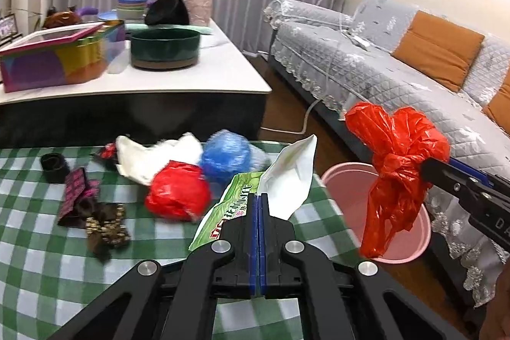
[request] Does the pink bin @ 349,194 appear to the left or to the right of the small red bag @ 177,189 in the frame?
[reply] Right.
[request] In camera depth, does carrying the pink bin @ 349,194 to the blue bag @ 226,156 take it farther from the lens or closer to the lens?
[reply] Closer.
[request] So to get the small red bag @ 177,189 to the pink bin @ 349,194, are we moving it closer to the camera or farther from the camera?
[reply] Farther.
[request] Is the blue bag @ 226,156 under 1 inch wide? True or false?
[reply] False.
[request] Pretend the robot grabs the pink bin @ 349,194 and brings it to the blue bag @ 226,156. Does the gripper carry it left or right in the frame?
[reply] Left.
